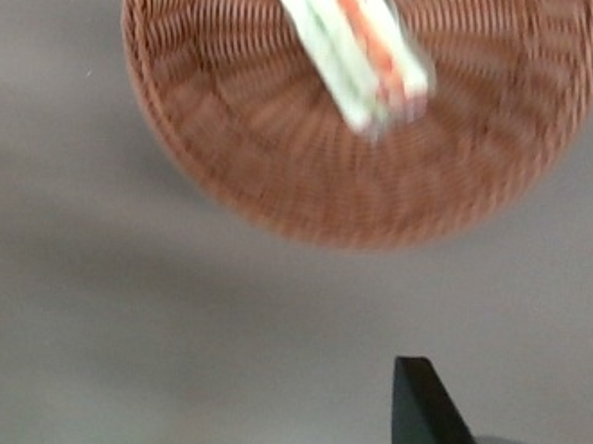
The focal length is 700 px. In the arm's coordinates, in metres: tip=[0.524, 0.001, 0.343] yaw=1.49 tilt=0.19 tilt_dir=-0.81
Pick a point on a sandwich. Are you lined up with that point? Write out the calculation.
Sandwich: at (347, 22)
Spot straight below the gripper: (285, 73)
Gap right in the picture ≈ 0.038 m
Gap up in the picture ≈ 0.047 m
Picture right, in the arm's axes = (cos(yaw), sin(yaw)) = (cos(1.49), sin(1.49)) = (0.081, 0.997)
Picture up, in the arm's axes = (-sin(yaw), cos(yaw)) = (-0.997, 0.081)
Move = gap right · picture right + gap up · picture up = 0.038 · (0.081, 0.997) + 0.047 · (-0.997, 0.081) = (-0.044, 0.042) m
Target = tip + move = (0.524, 0.001) + (-0.044, 0.042) = (0.480, 0.043) m
Length of the move = √((-0.044)² + 0.042²) = 0.061 m
Lined up (within 0.02 m)? 0.061 ≥ 0.02, so no
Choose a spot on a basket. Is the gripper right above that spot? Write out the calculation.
Basket: at (203, 133)
Spot straight below the gripper: (285, 73)
Gap right in the picture ≈ -0.054 m
Gap up in the picture ≈ -0.037 m
Picture right, in the arm's axes = (cos(yaw), sin(yaw)) = (cos(1.49), sin(1.49)) = (0.081, 0.997)
Picture up, in the arm's axes = (-sin(yaw), cos(yaw)) = (-0.997, 0.081)
Move = gap right · picture right + gap up · picture up = -0.054 · (0.081, 0.997) + (-0.037) · (-0.997, 0.081) = (0.033, -0.057) m
Target = tip + move = (0.524, 0.001) + (0.033, -0.057) = (0.557, -0.056) m
Length of the move = √(0.033² + (-0.057)²) = 0.066 m
Lined up (within 0.02 m)? 0.066 ≥ 0.02, so no
